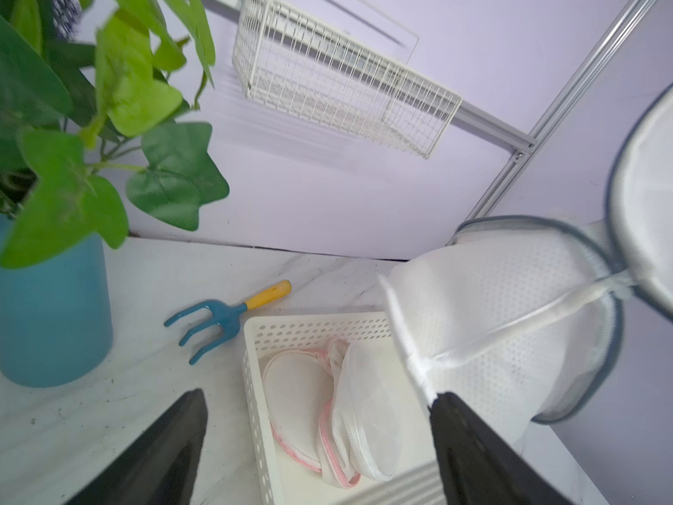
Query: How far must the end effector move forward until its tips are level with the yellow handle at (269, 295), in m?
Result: 0.351 meters
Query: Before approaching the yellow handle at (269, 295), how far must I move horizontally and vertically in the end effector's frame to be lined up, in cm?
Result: Left: 9.5 centimeters / down: 21.4 centimeters
